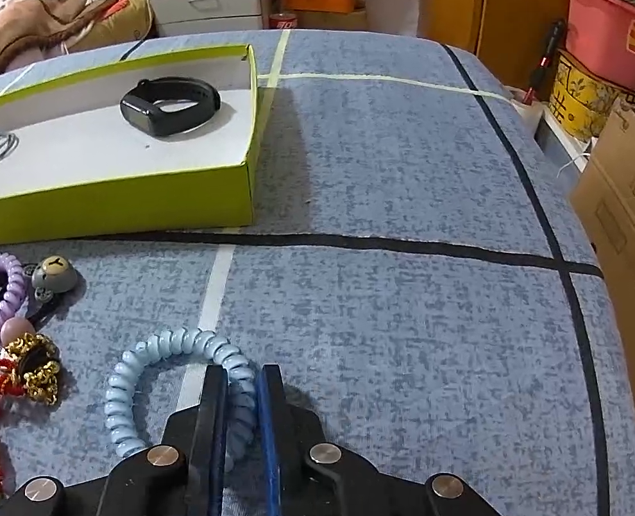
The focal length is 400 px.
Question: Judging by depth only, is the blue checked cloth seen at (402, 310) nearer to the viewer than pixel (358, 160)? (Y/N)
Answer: Y.

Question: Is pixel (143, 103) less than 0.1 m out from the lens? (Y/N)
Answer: N.

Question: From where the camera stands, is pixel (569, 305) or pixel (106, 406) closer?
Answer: pixel (106, 406)

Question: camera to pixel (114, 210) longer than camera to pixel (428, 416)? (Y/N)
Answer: Y.

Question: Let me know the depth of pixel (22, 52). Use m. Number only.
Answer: 0.599

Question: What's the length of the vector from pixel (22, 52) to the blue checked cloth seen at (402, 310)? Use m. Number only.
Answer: 0.930

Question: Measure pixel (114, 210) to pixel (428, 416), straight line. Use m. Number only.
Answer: 0.148

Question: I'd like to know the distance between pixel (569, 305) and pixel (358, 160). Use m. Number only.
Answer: 0.129

